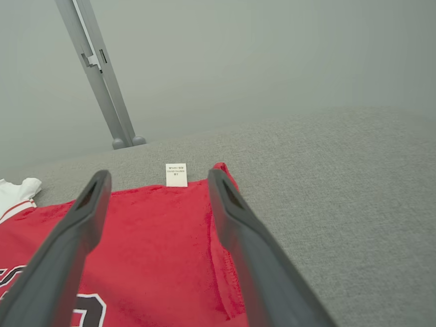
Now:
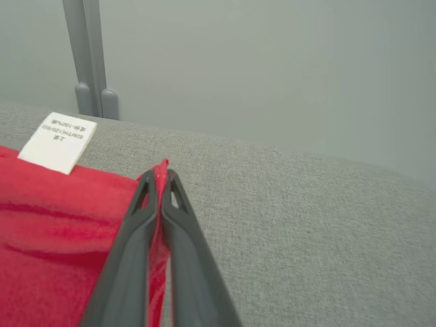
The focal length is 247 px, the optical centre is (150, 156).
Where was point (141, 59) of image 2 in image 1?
[155, 106]
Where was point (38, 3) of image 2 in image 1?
[75, 96]
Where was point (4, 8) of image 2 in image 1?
[52, 107]
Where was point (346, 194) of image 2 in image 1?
[317, 123]
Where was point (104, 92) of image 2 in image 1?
[134, 139]
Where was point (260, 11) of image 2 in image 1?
[223, 46]
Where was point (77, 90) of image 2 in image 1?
[114, 144]
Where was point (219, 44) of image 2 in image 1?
[205, 76]
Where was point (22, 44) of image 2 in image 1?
[68, 127]
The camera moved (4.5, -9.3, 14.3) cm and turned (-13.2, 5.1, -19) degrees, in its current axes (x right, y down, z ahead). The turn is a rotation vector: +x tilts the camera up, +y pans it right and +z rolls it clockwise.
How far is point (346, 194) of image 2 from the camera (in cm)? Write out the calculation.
Match in image 1: (317, 123)
Lens distortion: small
Corrected for the turn = (317, 123) rotated by (13.2, -5.1, 19) degrees = (302, 120)
Shift in y = 120 - 194 = -74 px
Pixels from centre = 120 - 156 = -36 px
Depth = (focal length * move down - pixels from centre * move ahead) / shift = (247 * (-9.3) - (-36) * 14.3) / (-74) = (-2297.1 - (-514.8)) / (-74) = -1782.3 / (-74) = 24.1 cm
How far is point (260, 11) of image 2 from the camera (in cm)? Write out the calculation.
Match in image 1: (223, 46)
Lens distortion: small
Corrected for the turn = (223, 46) rotated by (13.2, -5.1, 19) degrees = (252, 6)
Shift in x = 252 - 260 = -8 px, too small to triangulate
Depth ≈ 41.9 cm
